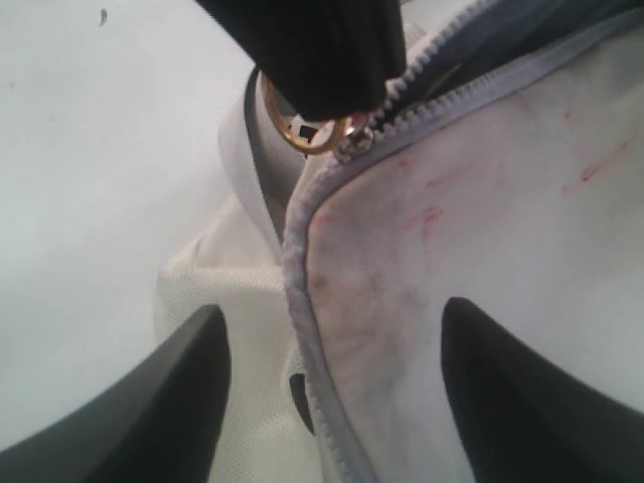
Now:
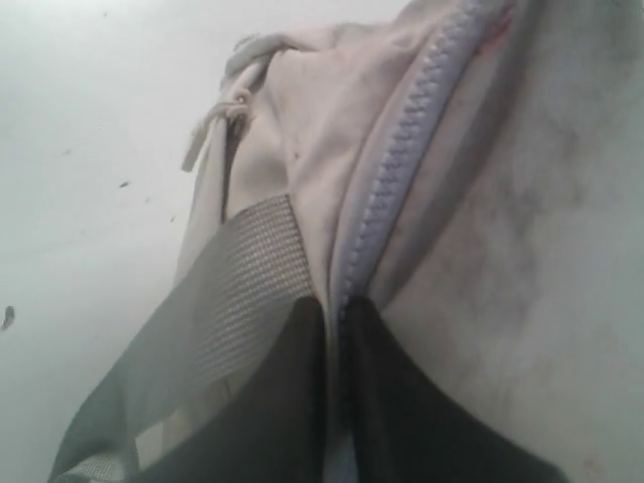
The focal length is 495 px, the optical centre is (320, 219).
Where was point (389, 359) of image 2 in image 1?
on the gripper
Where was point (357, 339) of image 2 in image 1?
on the gripper
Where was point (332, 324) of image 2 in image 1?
on the gripper
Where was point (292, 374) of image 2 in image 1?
on the gripper
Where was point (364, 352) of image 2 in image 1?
on the gripper
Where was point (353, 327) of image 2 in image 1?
on the gripper
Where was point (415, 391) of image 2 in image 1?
on the gripper
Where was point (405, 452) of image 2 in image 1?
on the gripper
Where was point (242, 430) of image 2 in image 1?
on the gripper
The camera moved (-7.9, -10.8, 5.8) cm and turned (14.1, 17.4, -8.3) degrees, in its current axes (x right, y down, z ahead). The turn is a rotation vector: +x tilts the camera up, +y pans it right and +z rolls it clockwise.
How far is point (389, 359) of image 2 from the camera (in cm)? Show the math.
Match in image 1: it moves with the camera, so can't triangulate
Depth by eye: about 8.9 cm
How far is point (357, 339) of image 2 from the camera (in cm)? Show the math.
Match in image 1: it moves with the camera, so can't triangulate
Depth by eye: about 9.6 cm
